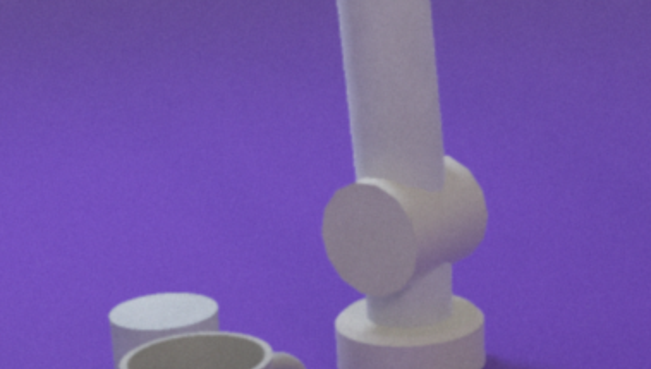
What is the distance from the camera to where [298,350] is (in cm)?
94.9

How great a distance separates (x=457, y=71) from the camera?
181.3 cm

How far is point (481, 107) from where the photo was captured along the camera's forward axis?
63.44 inches

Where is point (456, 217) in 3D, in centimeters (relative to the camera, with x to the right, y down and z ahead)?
(7.4, 1.9, 86.9)

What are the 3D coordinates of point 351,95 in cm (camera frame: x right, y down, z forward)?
(1.5, -5.0, 86.0)

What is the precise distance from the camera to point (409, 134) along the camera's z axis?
850mm

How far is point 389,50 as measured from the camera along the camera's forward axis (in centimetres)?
83.9

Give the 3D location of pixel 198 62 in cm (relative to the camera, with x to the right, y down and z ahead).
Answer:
(-16.0, -15.4, 195.0)

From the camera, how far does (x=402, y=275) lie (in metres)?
0.85

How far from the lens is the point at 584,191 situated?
1270 millimetres

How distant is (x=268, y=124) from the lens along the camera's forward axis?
5.188 feet

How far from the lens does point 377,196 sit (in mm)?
848
